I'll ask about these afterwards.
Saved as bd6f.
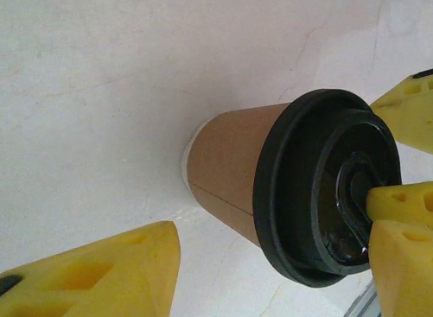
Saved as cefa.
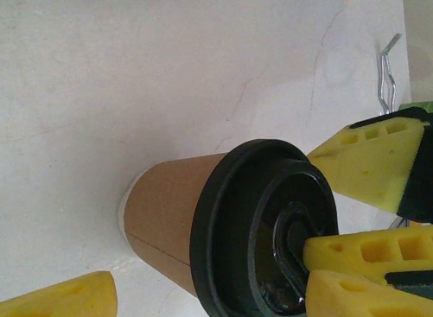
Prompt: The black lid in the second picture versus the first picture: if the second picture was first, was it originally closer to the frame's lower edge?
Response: yes

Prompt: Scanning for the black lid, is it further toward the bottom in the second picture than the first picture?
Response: yes

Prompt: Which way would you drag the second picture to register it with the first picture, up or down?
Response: up

